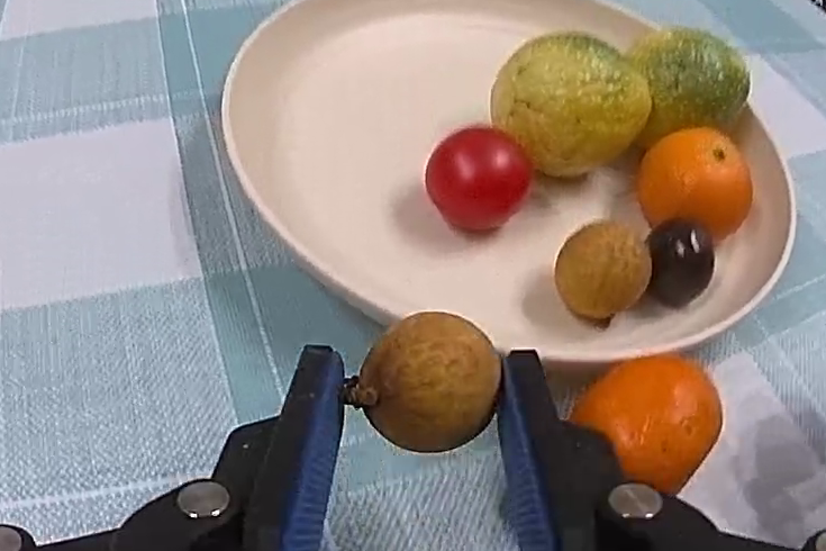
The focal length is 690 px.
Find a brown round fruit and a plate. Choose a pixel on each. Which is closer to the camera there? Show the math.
Brown round fruit: at (428, 379), depth ≈ 12.2 cm
Plate: at (341, 95), depth ≈ 29.4 cm
Comparison: 12.2 < 29.4
Closer to the camera: brown round fruit
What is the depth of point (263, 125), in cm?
25.8
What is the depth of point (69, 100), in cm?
27.9
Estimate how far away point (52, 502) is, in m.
0.158
